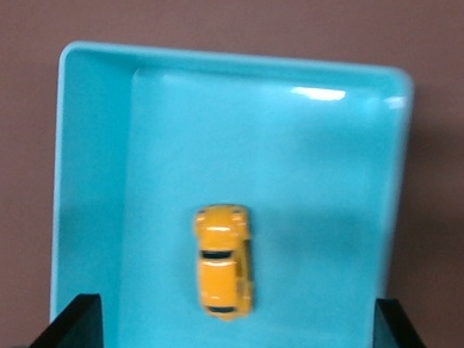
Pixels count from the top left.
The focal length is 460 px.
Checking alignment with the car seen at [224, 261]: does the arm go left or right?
left
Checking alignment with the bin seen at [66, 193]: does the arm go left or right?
left
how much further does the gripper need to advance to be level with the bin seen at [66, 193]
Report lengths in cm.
19.8cm
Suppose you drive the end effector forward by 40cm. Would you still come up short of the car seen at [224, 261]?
no
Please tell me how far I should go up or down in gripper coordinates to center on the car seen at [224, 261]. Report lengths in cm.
5.4cm down
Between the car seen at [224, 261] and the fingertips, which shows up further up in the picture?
the car seen at [224, 261]
